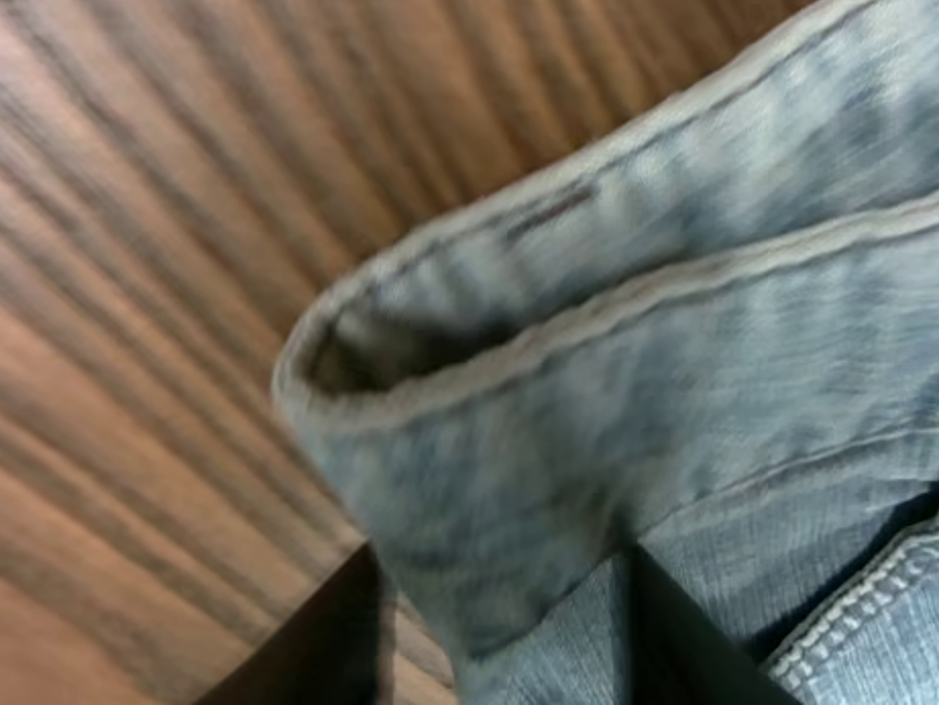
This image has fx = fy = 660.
Along where the gripper points, the separation between its tips and the denim is 11 mm.
To face the denim head-on, the hand should translate 29 mm right and 30 mm up.
